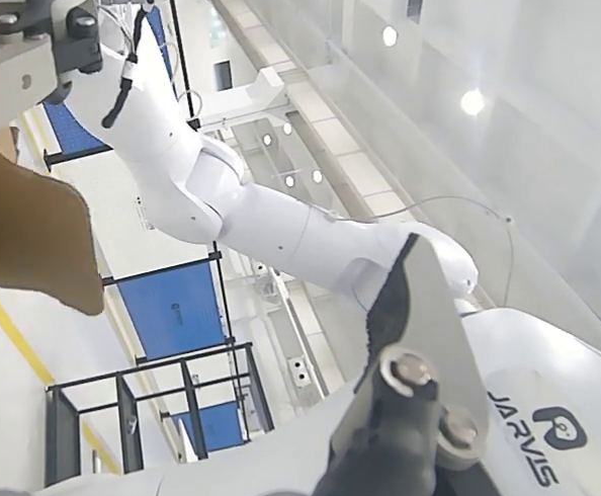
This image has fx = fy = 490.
camera-to-point <357, 25> distance:
5.5 m.
point <450, 461> compared to point <514, 19>, nearer:
Point <450, 461>.
viewer distance to point <245, 288>:
5.8 m.
nearer of point <566, 391> and point <54, 444>:
Point <566, 391>.
point <440, 168> camera range:
5.4 m.
est. distance point <440, 168> to point <514, 19>:
1.6 m.
